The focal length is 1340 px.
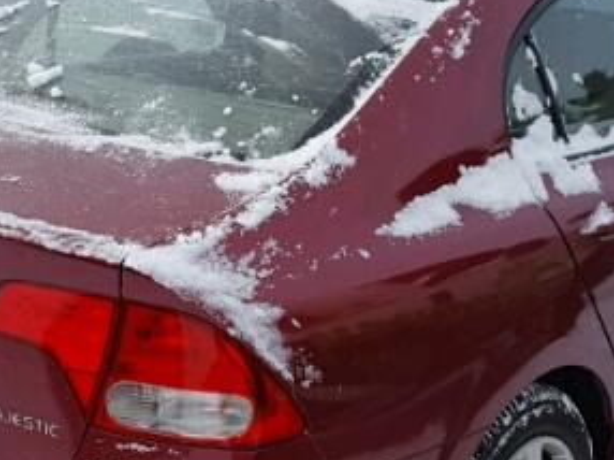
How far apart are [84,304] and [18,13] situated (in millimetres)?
1245

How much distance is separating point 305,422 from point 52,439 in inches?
15.9

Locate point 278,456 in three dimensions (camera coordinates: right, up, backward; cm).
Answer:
(-4, -35, -205)

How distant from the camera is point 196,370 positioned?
2.04 m

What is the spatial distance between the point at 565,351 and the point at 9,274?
3.64 ft

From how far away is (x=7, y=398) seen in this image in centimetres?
214

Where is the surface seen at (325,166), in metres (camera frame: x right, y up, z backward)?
(0.03, 0.11, -2.27)

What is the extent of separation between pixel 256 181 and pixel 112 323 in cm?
36

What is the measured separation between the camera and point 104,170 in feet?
7.54

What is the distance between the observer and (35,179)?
2.27m

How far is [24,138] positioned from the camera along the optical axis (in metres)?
2.47

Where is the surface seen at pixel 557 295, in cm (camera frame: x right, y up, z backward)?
(48, -13, -257)

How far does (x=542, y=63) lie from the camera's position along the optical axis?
9.00 ft

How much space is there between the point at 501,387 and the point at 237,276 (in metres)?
0.64

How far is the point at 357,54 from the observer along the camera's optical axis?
2564mm

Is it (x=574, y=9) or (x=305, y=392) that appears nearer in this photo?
(x=305, y=392)

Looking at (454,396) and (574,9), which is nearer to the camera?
(454,396)

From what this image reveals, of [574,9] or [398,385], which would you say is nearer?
[398,385]

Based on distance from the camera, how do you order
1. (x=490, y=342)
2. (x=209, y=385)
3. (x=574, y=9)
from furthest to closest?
(x=574, y=9)
(x=490, y=342)
(x=209, y=385)

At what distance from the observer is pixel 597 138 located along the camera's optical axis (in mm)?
2827

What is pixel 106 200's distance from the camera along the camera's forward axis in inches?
85.8

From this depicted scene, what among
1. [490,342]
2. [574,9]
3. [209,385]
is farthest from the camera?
[574,9]
